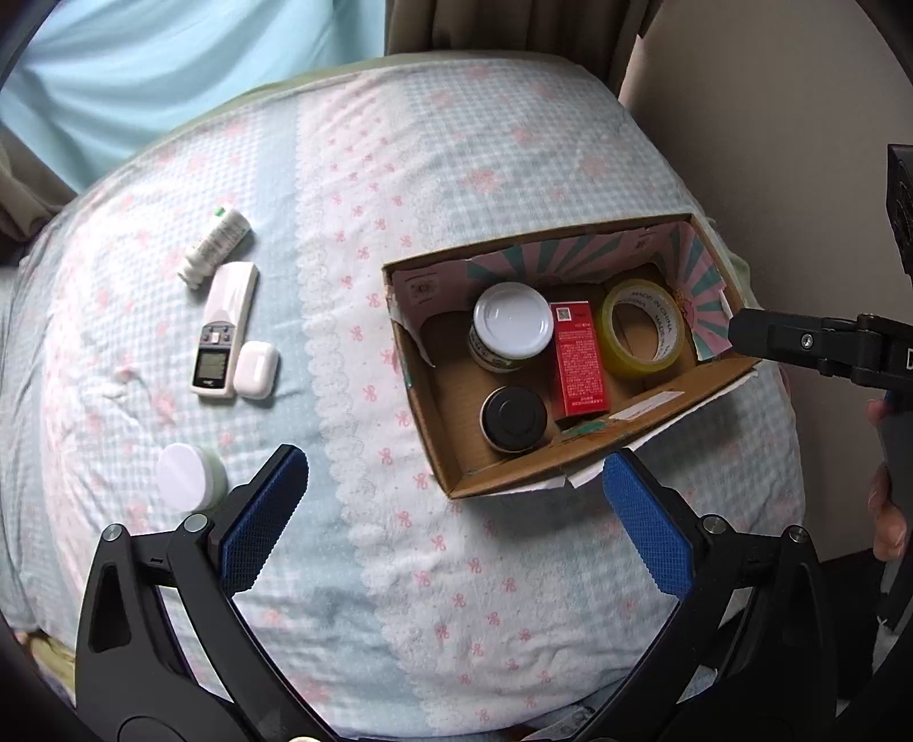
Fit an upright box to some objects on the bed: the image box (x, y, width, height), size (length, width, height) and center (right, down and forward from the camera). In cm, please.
- white round container: [468, 282, 86, 91]; [7.4, 6.6, 5.3]; [4.7, -3.3, 31.2] cm
- white earbud case: [233, 341, 45, 59]; [5.6, 4.4, 1.5]; [-20.2, 0.3, 31.6] cm

